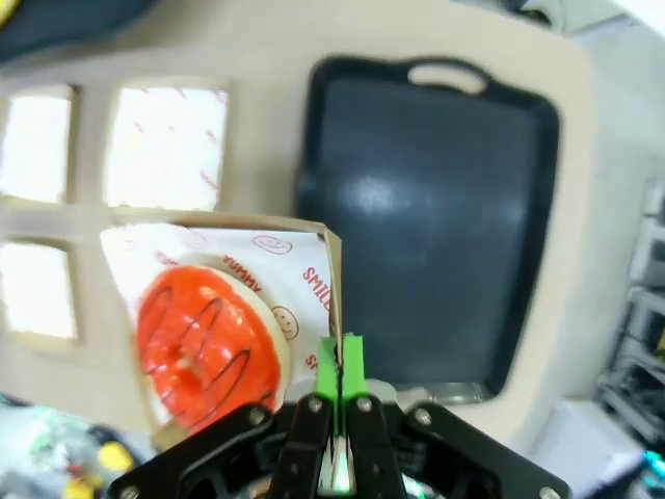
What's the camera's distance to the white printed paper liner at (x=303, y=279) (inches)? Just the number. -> 5.8
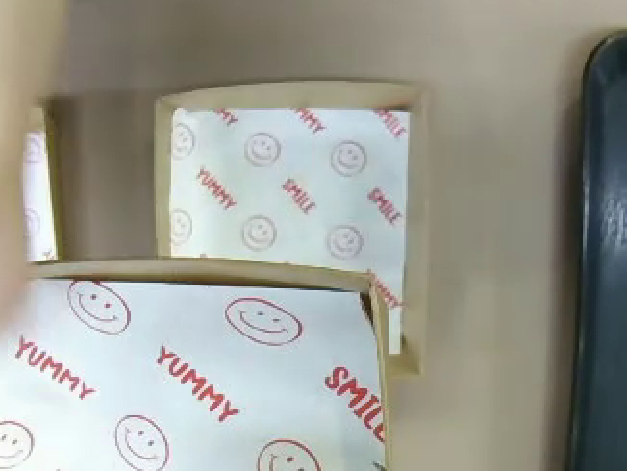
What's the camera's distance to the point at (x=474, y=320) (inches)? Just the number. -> 14.4
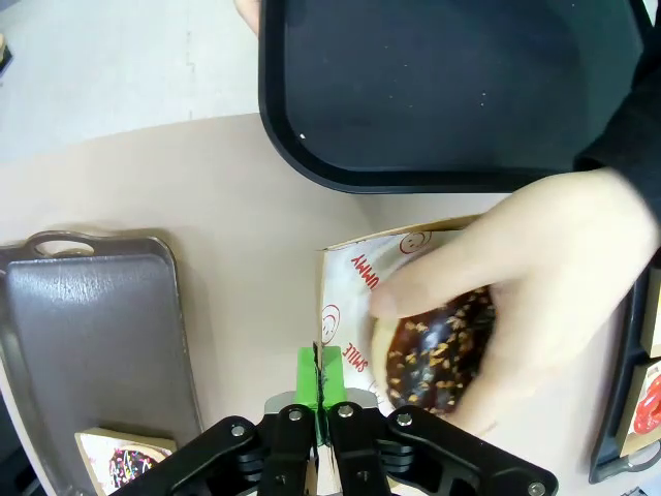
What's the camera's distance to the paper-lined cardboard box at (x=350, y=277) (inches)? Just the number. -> 5.9
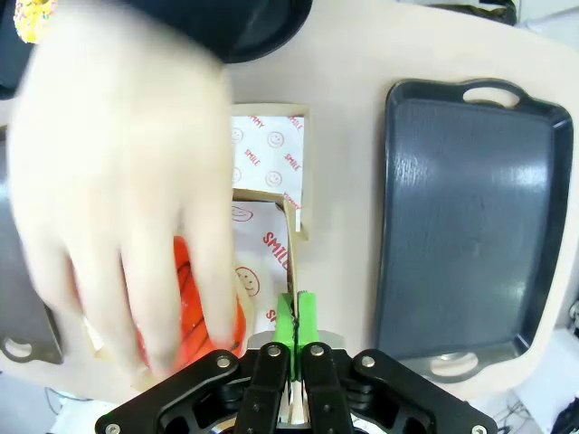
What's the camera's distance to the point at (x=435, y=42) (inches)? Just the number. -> 12.5
